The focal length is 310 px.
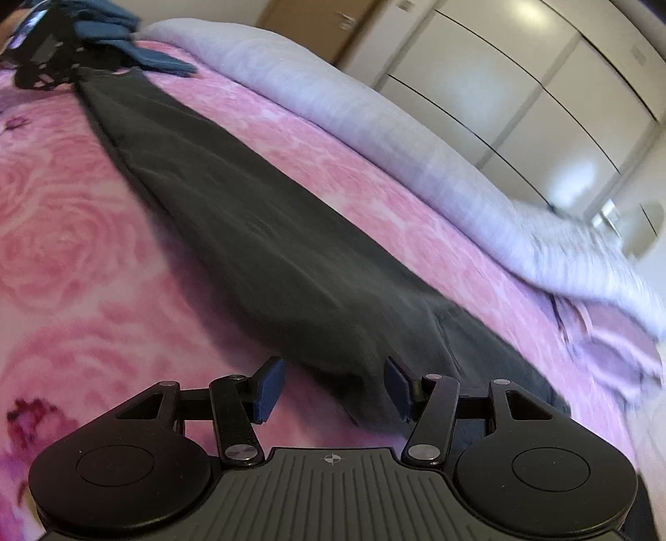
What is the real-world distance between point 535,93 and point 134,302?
2.187m

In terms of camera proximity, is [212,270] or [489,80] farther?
[489,80]

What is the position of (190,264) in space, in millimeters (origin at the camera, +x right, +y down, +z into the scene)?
(-101, -19, 212)

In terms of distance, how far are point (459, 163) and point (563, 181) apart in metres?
1.510

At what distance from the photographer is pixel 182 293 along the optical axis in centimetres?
19.3

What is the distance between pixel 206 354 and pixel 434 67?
207.5 cm

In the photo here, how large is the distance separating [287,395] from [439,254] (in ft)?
1.291

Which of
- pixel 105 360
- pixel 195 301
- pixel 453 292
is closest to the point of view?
pixel 105 360

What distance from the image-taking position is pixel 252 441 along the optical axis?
63 millimetres

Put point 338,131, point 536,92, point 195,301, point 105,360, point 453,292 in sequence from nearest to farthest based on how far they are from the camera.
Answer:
point 105,360
point 195,301
point 453,292
point 338,131
point 536,92

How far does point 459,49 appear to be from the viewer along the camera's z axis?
137.0 cm

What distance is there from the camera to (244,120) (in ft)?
1.502

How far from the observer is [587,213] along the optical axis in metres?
1.484

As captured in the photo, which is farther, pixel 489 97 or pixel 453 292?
pixel 489 97

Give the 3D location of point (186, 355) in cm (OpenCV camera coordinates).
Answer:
(-8.3, 3.8, 16.7)

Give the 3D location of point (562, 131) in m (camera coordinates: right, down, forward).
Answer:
(1.467, -0.992, 1.348)

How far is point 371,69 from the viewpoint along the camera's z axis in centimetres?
161.9

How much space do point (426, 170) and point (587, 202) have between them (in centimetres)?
173.1

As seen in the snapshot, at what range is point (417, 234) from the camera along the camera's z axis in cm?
49.9

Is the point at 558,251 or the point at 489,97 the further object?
the point at 489,97

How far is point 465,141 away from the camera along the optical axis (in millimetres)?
1663

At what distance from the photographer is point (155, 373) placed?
14.8 centimetres

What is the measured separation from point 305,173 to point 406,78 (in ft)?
5.654
